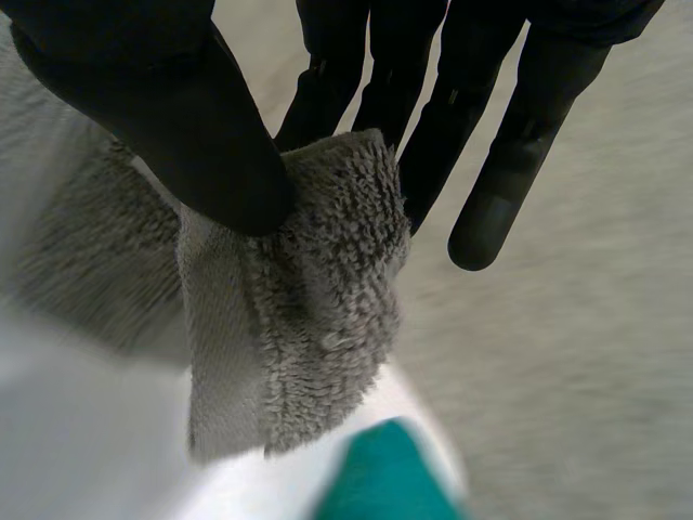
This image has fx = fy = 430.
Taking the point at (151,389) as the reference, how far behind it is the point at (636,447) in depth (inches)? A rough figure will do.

12 inches.

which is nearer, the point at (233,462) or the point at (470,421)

The point at (233,462).

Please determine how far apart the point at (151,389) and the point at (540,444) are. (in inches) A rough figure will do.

22 inches.

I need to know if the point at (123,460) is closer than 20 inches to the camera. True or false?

True.

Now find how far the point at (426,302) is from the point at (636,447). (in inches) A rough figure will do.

13 inches.

